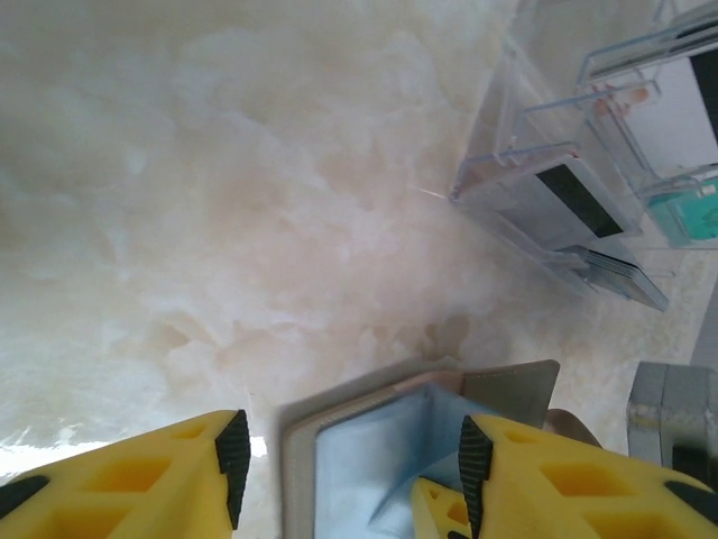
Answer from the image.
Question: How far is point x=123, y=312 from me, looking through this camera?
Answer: 5.3 inches

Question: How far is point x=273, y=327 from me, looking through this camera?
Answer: 6.7 inches

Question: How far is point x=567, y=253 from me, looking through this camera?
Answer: 10.5 inches

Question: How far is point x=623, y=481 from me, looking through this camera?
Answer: 2.5 inches

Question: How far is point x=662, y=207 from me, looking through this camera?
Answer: 10.3 inches

